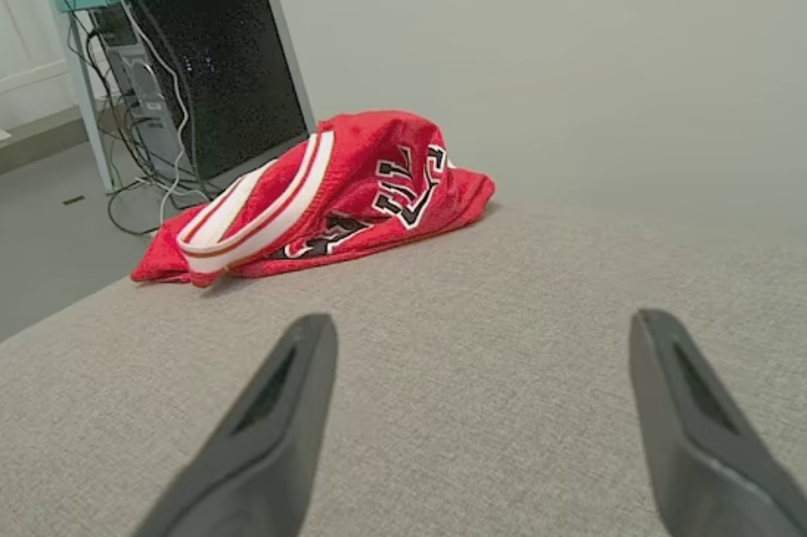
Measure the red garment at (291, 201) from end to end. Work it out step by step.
Actual size ≈ 21.4 cm
Edges: (152, 242), (445, 158)
Size in the image = √((445 - 152)² + (242 - 158)²) = 305 px
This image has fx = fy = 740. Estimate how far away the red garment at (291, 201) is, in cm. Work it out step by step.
Depth = focal length · actual size / size in the image = 740 · 21.4 / 305 = 51.9 cm
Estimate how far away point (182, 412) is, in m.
0.335
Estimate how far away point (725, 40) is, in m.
0.653
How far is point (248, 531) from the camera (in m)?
0.075
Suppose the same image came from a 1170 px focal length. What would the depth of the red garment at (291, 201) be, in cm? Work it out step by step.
Depth = focal length · actual size / size in the image = 1170 · 21.4 / 305 = 82.1 cm
